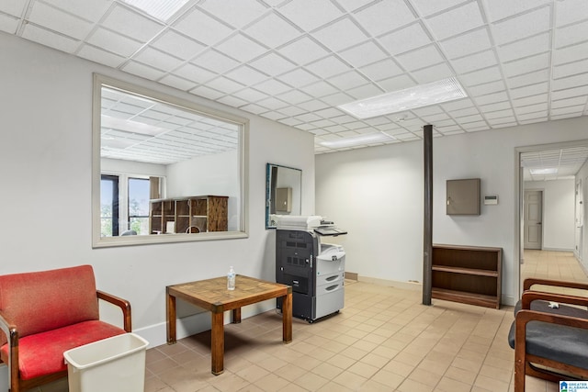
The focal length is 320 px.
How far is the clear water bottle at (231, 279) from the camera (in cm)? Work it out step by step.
Endpoints: (231, 266), (230, 290)
Physical size ≈ 25.0 cm
Size in the image = √((231 - 230)² + (290 - 266)²) = 24 px
Distance = focal length · physical size / size in the image = 320 · 25.0 / 24 = 333.3 cm
